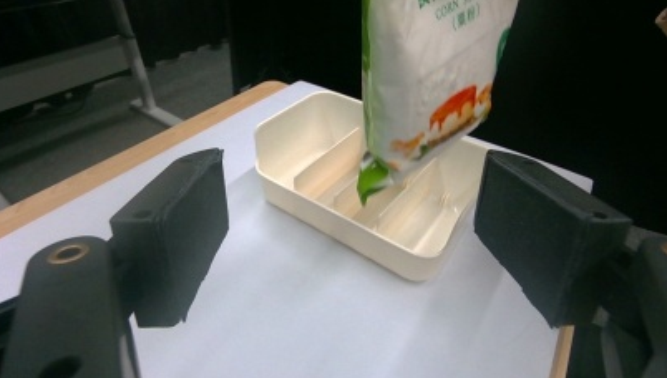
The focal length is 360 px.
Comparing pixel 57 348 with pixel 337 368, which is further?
pixel 337 368

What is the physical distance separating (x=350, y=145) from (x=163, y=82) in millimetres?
2058

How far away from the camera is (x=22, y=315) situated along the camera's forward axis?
0.052 metres

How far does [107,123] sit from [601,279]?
6.955 ft

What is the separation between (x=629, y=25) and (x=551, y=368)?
29.72 inches

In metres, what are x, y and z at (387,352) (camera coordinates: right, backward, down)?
(0.045, -0.301, 0.137)

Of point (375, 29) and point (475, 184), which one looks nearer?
point (375, 29)

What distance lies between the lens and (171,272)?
0.074m

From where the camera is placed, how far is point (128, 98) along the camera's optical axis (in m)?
1.996

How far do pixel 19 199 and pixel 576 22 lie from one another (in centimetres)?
185.4

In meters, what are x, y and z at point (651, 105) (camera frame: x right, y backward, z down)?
(0.682, -0.773, -0.180)

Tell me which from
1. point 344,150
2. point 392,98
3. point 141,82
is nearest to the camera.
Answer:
point 392,98

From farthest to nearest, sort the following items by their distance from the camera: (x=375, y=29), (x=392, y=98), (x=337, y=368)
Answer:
1. (x=337, y=368)
2. (x=392, y=98)
3. (x=375, y=29)

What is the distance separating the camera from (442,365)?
29.4cm

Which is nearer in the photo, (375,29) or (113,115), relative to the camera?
(375,29)

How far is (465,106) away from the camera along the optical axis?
9.35 inches

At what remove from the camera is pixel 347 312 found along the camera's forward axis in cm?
32.8

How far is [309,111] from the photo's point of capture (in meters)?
0.458

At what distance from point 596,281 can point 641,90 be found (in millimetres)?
940

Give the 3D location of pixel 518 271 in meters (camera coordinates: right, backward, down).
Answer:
(0.049, -0.094, 0.022)

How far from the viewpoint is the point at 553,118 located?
877mm

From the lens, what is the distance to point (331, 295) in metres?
0.340

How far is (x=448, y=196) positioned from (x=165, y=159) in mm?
377
